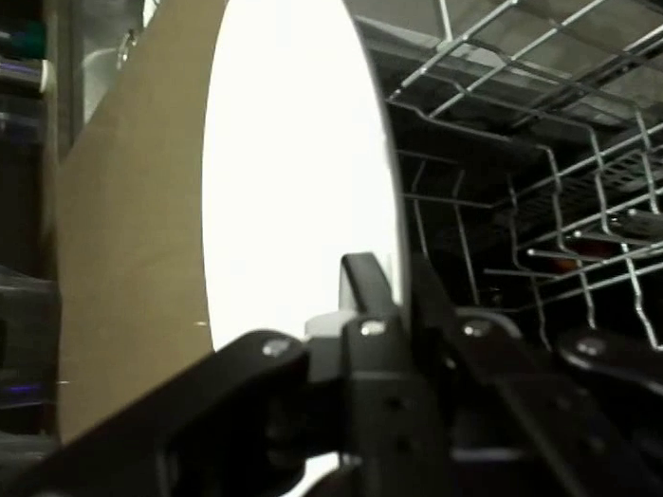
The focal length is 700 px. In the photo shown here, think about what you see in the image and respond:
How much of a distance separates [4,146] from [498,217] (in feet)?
2.40

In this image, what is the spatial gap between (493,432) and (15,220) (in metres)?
0.98

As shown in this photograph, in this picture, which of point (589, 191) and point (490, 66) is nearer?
point (490, 66)

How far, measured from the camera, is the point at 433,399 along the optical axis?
0.10 metres

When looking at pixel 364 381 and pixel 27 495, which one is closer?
pixel 27 495

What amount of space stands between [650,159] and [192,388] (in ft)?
1.80

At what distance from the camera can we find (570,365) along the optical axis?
125 millimetres

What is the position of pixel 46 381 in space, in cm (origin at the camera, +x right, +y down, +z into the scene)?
(-34.1, 16.0, 80.6)

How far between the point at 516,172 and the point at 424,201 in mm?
92

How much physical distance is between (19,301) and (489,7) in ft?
1.92

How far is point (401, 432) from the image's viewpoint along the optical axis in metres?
0.09

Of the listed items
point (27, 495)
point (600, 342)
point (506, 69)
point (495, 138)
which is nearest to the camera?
point (27, 495)

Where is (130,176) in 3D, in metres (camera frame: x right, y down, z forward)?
(-0.188, -0.067, 0.633)

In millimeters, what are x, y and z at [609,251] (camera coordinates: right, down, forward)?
(223, 2, 589)

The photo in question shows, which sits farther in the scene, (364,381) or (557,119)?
(557,119)

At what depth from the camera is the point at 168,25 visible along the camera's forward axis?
0.56 metres

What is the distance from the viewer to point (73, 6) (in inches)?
40.45

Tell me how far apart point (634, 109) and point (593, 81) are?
0.05 m

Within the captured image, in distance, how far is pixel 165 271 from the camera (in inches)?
21.22

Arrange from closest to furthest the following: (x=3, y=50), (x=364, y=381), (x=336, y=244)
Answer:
(x=364, y=381) → (x=336, y=244) → (x=3, y=50)

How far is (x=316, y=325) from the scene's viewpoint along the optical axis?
0.14 meters

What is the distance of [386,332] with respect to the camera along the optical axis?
0.13 m

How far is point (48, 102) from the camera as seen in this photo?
98.5 centimetres
